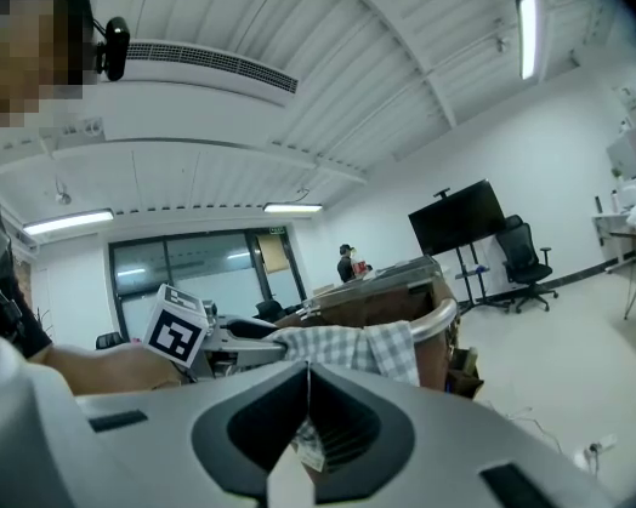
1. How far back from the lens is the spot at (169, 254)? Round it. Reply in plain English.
The distance from the camera to the spot at (169, 254) is 2.6 metres.
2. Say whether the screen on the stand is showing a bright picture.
No, it looks dark.
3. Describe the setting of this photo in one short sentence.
It is an indoor room with white walls, a pale floor and a white ribbed ceiling with strip lights.
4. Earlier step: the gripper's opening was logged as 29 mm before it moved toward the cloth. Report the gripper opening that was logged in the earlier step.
The gripper opening was logged as 29 mm.
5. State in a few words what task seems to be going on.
Handling a checkered cloth
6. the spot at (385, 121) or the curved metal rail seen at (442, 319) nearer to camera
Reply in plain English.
Weighing the spot at (385, 121) against the curved metal rail seen at (442, 319) for camera distance, the nearer is the curved metal rail seen at (442, 319).
